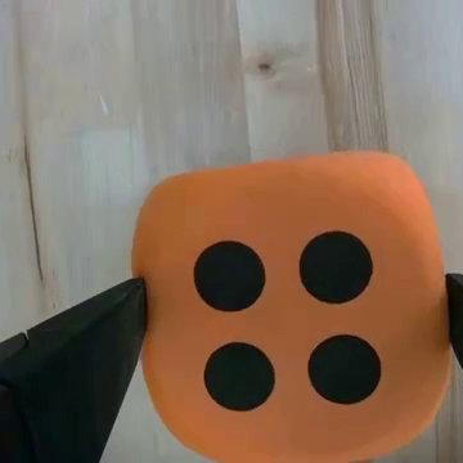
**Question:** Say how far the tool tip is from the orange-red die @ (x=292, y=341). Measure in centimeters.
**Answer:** 1.5

